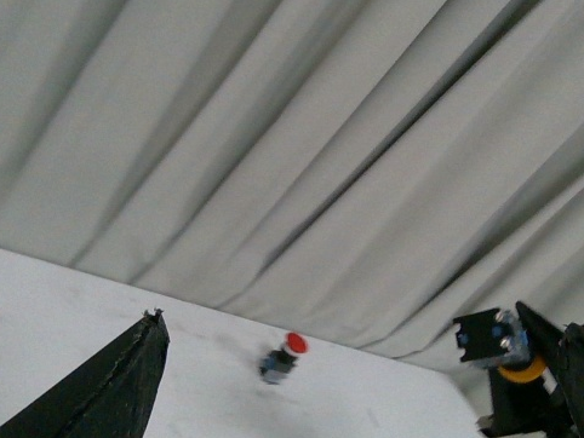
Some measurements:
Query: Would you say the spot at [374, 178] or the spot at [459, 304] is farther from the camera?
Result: the spot at [459, 304]
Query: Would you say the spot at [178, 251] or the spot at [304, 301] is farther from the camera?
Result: the spot at [304, 301]
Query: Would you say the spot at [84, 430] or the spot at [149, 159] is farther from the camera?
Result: the spot at [149, 159]
